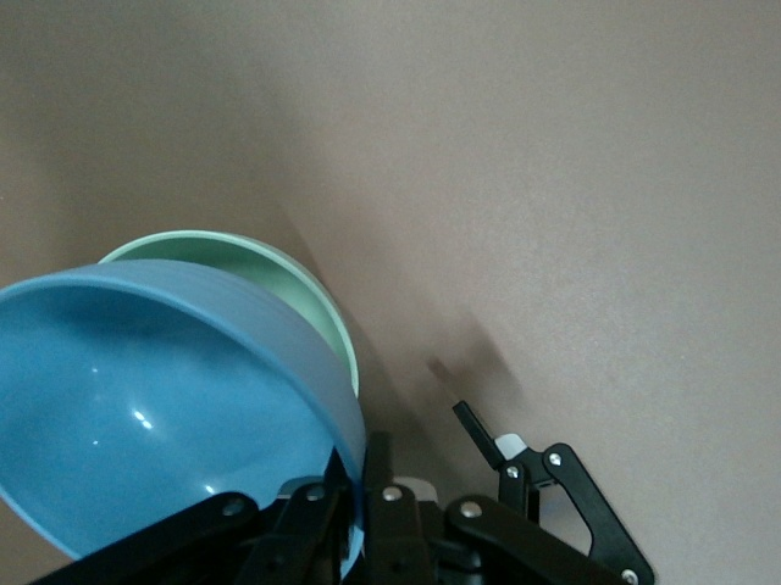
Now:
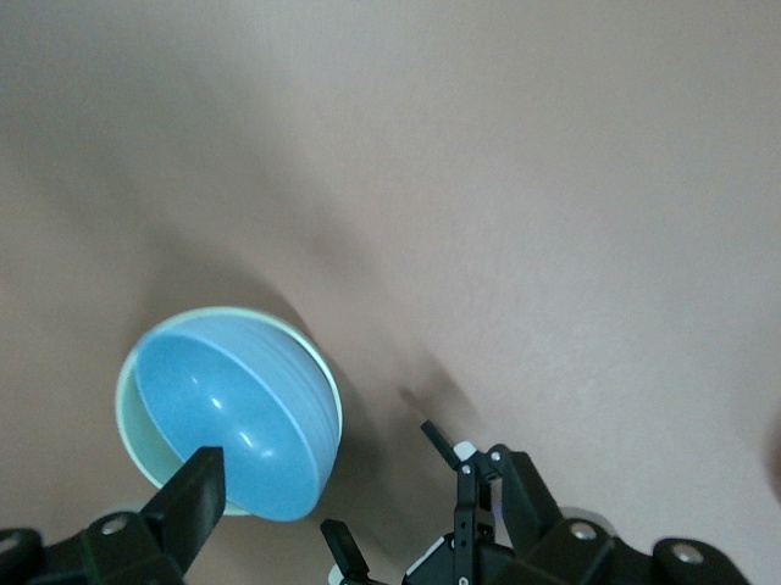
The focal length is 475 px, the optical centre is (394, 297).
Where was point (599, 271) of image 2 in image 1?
[709, 223]
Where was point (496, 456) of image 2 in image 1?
[555, 459]
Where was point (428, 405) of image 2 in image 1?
[464, 381]
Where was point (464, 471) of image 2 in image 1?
[509, 473]
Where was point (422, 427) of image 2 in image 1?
[455, 408]
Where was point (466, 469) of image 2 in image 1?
[513, 472]
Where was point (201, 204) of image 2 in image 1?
[185, 98]
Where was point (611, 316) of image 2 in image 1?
[716, 284]
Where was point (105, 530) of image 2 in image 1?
on the gripper
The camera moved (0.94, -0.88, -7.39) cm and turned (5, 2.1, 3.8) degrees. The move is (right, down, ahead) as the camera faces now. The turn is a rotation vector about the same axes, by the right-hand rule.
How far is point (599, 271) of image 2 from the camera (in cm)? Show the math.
In image 1: (709, 223)
Lens distortion: small
With the camera's turn undone = (709, 223) rotated by (-5, -2.1, -3.8) degrees = (677, 247)
Parallax in x = 677 - 599 = 78 px
Pixels from centre = 677 - 394 = 283 px
Depth = (focal length * move right - pixels from centre * move ahead) / parallax = (475 * 0.94 - 283 * (-7.39)) / 78 = (446.5 - (-2091.37)) / 78 = 2537.87 / 78 = 32.5 cm
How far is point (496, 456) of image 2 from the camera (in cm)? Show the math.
In image 1: (555, 459)
Lens distortion: small
With the camera's turn undone = (555, 459) rotated by (-5, -2.1, -3.8) degrees = (553, 494)
Parallax in x = 553 - 496 = 57 px
Pixels from centre = 553 - 394 = 159 px
Depth = (focal length * move right - pixels from centre * move ahead) / parallax = (475 * 0.94 - 159 * (-7.39)) / 57 = (446.5 - (-1175.01)) / 57 = 1621.51 / 57 = 28.4 cm
